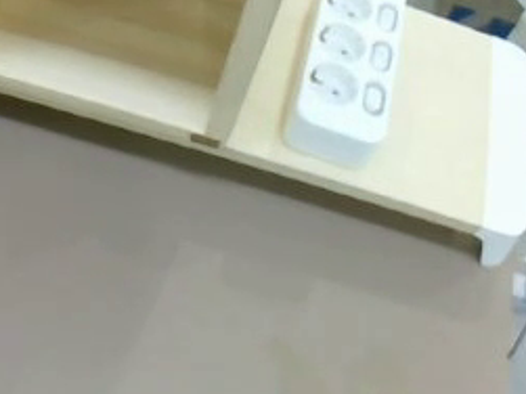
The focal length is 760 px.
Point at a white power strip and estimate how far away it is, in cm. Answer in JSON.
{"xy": [342, 97], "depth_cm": 53.5}
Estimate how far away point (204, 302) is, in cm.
55.4
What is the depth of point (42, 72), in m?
0.53
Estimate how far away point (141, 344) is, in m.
0.53
